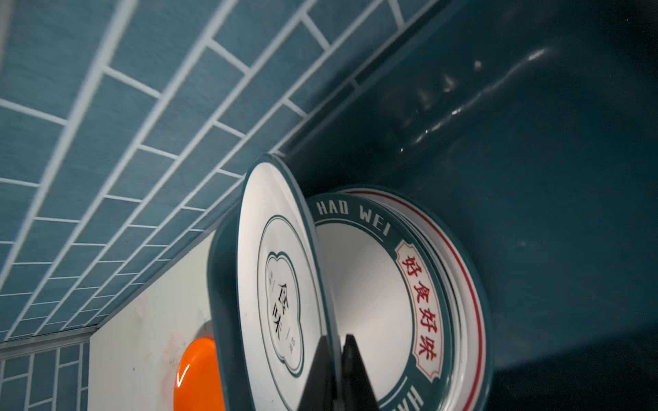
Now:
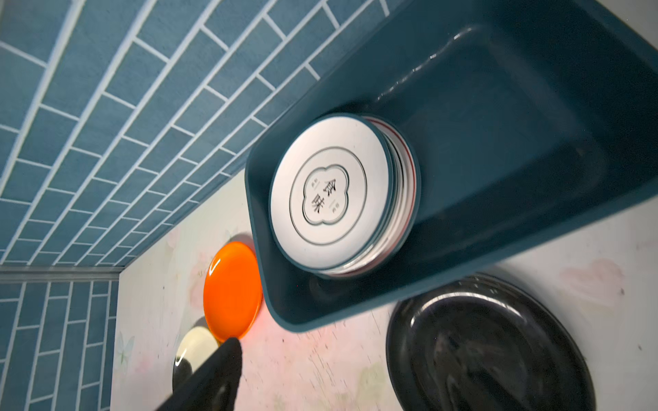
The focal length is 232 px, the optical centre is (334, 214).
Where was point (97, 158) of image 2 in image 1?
[7, 246]
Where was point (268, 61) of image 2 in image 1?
[228, 103]
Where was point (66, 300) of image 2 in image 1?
[26, 378]
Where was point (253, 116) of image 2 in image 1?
[220, 169]
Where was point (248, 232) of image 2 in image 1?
hidden
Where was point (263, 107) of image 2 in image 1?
[232, 157]
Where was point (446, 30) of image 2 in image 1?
[511, 48]
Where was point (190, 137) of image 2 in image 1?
[137, 203]
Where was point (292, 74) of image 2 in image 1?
[266, 115]
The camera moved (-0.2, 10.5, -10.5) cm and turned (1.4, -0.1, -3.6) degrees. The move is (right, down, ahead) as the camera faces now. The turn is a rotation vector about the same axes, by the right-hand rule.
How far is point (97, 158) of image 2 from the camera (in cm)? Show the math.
Same point in image 1: (7, 246)
Lens distortion: small
Without the rotation = (7, 246) rotated by (-1.4, 0.1, 3.6) degrees = (6, 231)
Shift in x = 6 − 97 = -91 px
Pixels from centre = 6 − 334 = -328 px
Depth = (focal length × move right − pixels from centre × move ahead) ÷ shift = (232 × (-0.2) − (-328) × (-10.5)) ÷ (-91) = (-46.4 − 3444) ÷ (-91) = -3490.4 ÷ (-91) = 38.4 cm
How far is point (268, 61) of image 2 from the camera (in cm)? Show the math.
Same point in image 1: (228, 103)
Lens distortion: small, but non-square pixels can throw off triangulation
Depth by eye ≈ 33.2 cm
